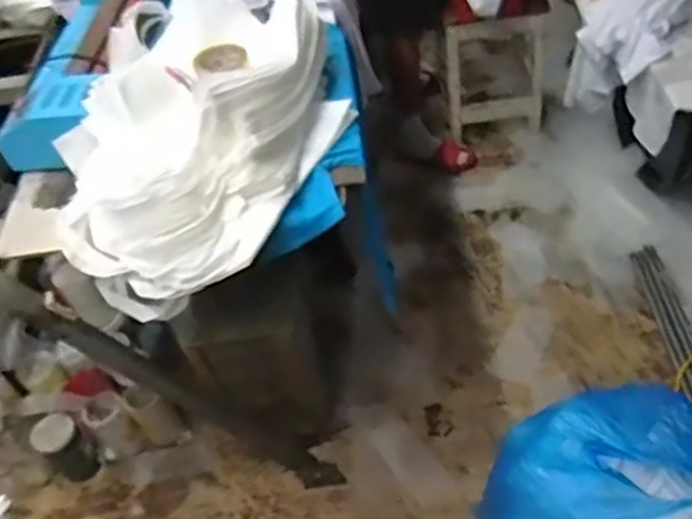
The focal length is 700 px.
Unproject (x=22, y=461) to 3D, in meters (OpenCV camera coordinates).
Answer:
(-0.784, 0.497, 1.770)

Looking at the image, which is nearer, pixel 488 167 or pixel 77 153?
pixel 77 153

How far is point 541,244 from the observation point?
2.12 m

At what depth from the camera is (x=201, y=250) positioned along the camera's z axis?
1063 millimetres

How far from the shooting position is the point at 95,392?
1.87 m

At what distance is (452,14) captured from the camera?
7.198ft

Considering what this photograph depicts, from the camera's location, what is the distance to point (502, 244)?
2.14m

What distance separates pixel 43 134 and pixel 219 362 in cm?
58.5

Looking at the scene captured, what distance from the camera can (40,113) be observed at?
124.6 centimetres

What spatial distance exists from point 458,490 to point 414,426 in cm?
24.0

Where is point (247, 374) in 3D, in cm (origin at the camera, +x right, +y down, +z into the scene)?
(-22.0, 26.3, 160.9)

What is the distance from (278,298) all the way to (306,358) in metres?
0.16

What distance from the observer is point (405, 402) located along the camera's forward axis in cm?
183.0

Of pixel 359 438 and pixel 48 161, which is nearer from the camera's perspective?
pixel 48 161

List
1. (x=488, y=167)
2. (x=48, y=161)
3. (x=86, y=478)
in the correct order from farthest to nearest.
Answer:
1. (x=488, y=167)
2. (x=86, y=478)
3. (x=48, y=161)

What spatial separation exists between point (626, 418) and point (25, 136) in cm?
118.3

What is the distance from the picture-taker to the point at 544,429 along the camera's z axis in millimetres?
1276

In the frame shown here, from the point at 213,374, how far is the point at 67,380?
59.0 centimetres

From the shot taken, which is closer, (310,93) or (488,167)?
(310,93)

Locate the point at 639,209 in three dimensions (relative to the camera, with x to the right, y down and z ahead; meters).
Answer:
(0.919, -0.155, 2.135)

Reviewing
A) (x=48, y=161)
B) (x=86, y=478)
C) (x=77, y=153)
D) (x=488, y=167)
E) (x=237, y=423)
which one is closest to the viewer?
(x=77, y=153)

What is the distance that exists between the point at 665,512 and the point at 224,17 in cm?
123.4

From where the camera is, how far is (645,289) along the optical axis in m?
1.96
